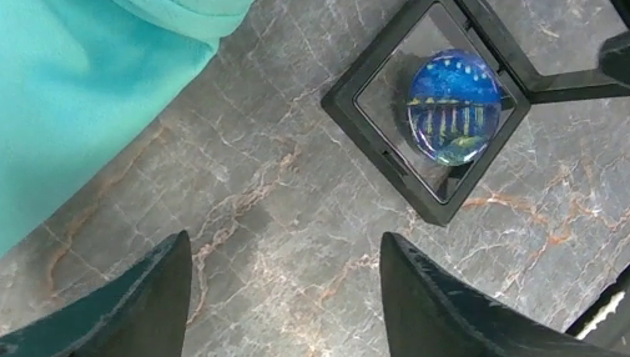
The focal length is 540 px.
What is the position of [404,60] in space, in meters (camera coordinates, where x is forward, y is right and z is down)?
(0.214, 0.035, -0.046)

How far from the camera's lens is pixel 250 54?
0.611ft

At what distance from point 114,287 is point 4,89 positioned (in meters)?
0.066

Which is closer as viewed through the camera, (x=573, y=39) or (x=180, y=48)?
(x=180, y=48)

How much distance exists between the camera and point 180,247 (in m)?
0.132

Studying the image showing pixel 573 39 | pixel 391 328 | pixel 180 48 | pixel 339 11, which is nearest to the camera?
pixel 391 328

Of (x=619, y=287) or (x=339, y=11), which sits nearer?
(x=339, y=11)

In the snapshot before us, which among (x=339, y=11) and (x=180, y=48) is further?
(x=339, y=11)

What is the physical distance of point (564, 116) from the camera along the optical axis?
25.5 cm

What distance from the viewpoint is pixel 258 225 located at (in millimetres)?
188

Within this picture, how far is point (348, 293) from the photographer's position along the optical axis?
0.204 metres

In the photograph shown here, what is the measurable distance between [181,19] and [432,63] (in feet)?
0.325

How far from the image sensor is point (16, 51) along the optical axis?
0.448 feet

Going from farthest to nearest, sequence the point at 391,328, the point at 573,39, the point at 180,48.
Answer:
1. the point at 573,39
2. the point at 180,48
3. the point at 391,328

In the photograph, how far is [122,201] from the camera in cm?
16.8

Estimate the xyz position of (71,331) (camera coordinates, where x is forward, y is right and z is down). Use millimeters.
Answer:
(81, -37, 23)

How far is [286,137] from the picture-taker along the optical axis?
0.193m

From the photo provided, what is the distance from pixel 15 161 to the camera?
13.0 centimetres

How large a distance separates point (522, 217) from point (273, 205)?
119mm

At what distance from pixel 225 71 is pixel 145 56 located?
0.095ft

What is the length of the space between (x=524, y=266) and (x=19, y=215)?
0.204 meters

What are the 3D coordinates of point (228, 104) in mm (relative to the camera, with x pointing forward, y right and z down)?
(183, -29, -25)

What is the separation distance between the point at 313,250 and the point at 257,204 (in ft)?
0.091
